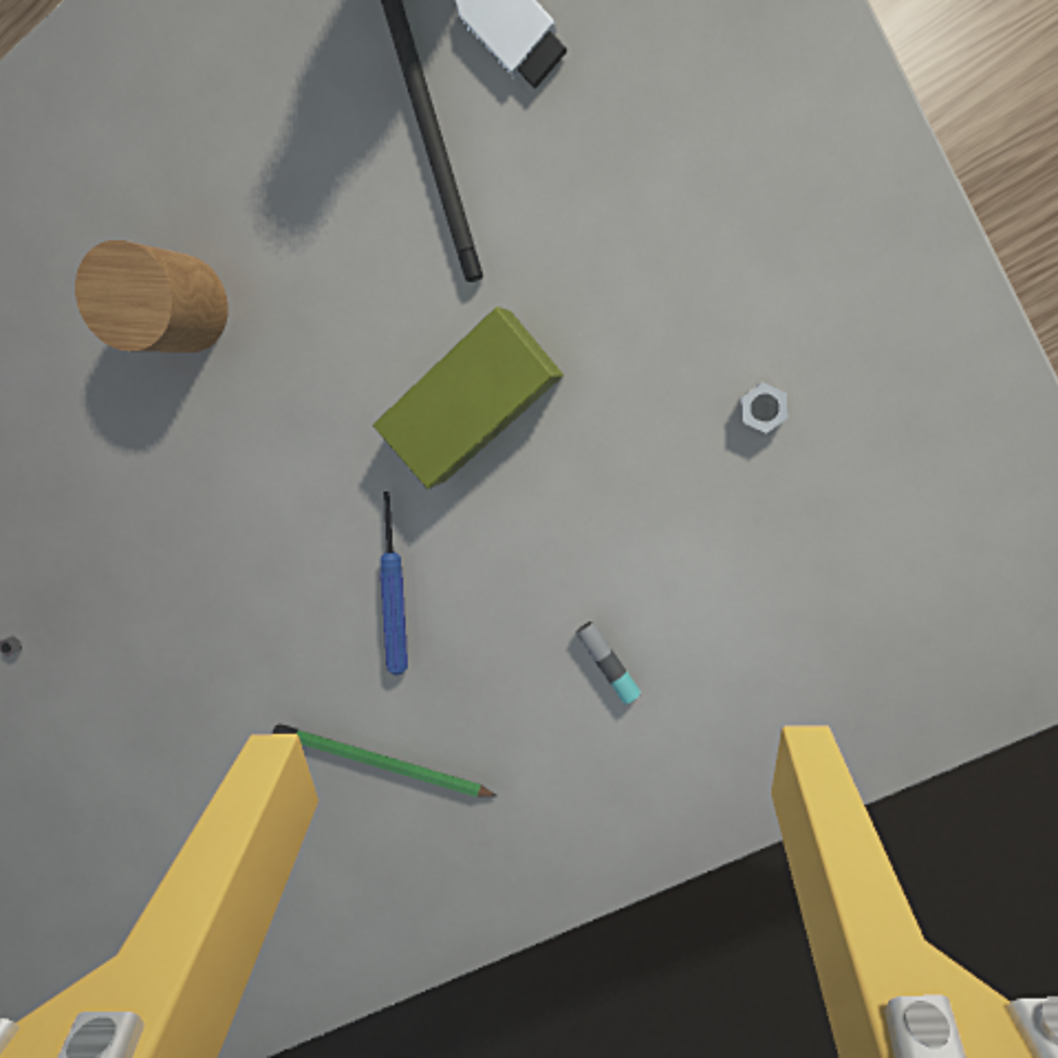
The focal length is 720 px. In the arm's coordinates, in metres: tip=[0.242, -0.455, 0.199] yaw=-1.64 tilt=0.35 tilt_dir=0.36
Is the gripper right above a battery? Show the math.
Battery: at (607, 662)
Going straight down, the gripper lands at: (649, 511)
Offset right in the image ~ -0.020 m
Offset up in the image ~ -0.074 m
Image right, in the arm's axes = (cos(yaw), sin(yaw)) = (cos(-1.64), sin(-1.64)) = (-0.069, -0.998)
Image up, in the arm's axes = (-sin(yaw), cos(yaw)) = (0.998, -0.069)
Move = offset right * image right + offset up * image up = -0.020 * (-0.069, -0.998) + (-0.074) * (0.998, -0.069) = (-0.072, 0.025) m
Target = tip + move = (0.242, -0.455) + (-0.072, 0.025) = (0.170, -0.430) m
Length of the move = sqrt((-0.072)**2 + 0.025**2) = 0.076 m
Lined up (within 0.02 m)? 0.076 >= 0.02, so no
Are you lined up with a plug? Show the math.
Plug: at (514, 36)
Going straight down, the gripper lands at: (649, 511)
Offset right in the image ~ -0.056 m
Offset up in the image ~ 0.203 m
Image right, in the arm's axes = (cos(yaw), sin(yaw)) = (cos(-1.64), sin(-1.64)) = (-0.069, -0.998)
Image up, in the arm's axes = (-sin(yaw), cos(yaw)) = (0.998, -0.069)
Move = offset right * image right + offset up * image up = -0.056 * (-0.069, -0.998) + 0.203 * (0.998, -0.069) = (0.206, 0.042) m
Target = tip + move = (0.242, -0.455) + (0.206, 0.042) = (0.448, -0.413) m
Length of the move = sqrt(0.206**2 + 0.042**2) = 0.210 m
Lined up (within 0.02 m)? 0.210 >= 0.02, so no
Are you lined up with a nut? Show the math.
Nut: at (779, 411)
Going straight down, the gripper lands at: (649, 511)
Offset right in the image ~ 0.058 m
Offset up in the image ~ 0.048 m
Image right, in the arm's axes = (cos(yaw), sin(yaw)) = (cos(-1.64), sin(-1.64)) = (-0.069, -0.998)
Image up, in the arm's axes = (-sin(yaw), cos(yaw)) = (0.998, -0.069)
Move = offset right * image right + offset up * image up = 0.058 * (-0.069, -0.998) + 0.048 * (0.998, -0.069) = (0.044, -0.061) m
Target = tip + move = (0.242, -0.455) + (0.044, -0.061) = (0.286, -0.516) m
Length of the move = sqrt(0.044**2 + (-0.061)**2) = 0.075 m
Lined up (within 0.02 m)? 0.075 >= 0.02, so no
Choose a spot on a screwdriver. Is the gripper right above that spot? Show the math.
Screwdriver: at (393, 602)
Going straight down, the gripper lands at: (649, 511)
Offset right in the image ~ -0.128 m
Offset up in the image ~ -0.047 m
Image right, in the arm's axes = (cos(yaw), sin(yaw)) = (cos(-1.64), sin(-1.64)) = (-0.069, -0.998)
Image up, in the arm's axes = (-sin(yaw), cos(yaw)) = (0.998, -0.069)
Move = offset right * image right + offset up * image up = -0.128 * (-0.069, -0.998) + (-0.047) * (0.998, -0.069) = (-0.038, 0.131) m
Target = tip + move = (0.242, -0.455) + (-0.038, 0.131) = (0.204, -0.324) m
Length of the move = sqrt((-0.038)**2 + 0.131**2) = 0.136 m
Lined up (within 0.02 m)? 0.136 >= 0.02, so no
